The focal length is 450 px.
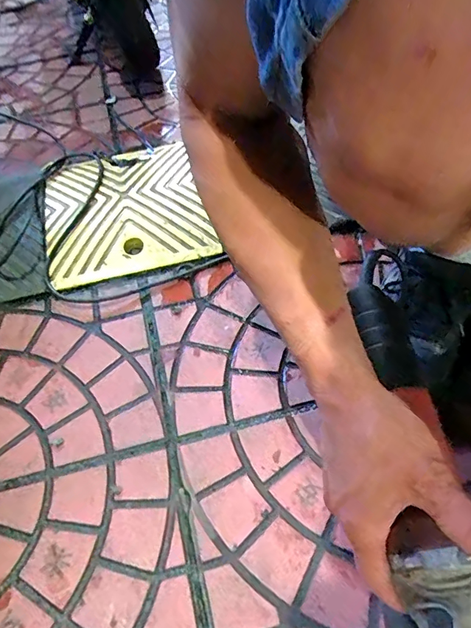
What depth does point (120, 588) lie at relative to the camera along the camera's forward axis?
15.94 inches

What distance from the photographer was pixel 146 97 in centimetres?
95.6

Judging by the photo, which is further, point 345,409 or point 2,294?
point 2,294

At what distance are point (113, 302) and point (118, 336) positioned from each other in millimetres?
55

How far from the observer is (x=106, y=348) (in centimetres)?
56.0

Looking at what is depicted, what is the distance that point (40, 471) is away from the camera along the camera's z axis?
47.2cm

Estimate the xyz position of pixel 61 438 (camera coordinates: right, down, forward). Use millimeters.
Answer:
(-190, 136, 495)

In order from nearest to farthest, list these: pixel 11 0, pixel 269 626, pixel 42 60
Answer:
pixel 269 626, pixel 42 60, pixel 11 0

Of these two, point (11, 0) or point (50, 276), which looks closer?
point (50, 276)

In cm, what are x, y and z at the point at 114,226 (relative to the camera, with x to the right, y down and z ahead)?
(-17.6, -12.7, 66.0)

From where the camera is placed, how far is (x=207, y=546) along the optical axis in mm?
422

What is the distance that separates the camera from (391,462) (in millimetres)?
287

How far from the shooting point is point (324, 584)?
40.1 cm

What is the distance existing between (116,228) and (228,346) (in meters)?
0.252

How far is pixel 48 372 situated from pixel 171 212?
292mm

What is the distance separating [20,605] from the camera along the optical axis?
0.399m

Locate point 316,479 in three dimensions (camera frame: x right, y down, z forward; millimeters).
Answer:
(82, 166, 455)

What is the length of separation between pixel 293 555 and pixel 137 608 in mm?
144

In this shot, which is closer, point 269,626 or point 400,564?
point 400,564

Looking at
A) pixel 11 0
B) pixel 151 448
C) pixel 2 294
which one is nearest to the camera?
pixel 151 448

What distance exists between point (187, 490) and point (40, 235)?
16.75 inches

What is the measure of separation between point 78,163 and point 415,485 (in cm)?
73.5

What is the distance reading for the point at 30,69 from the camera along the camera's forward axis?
3.445ft
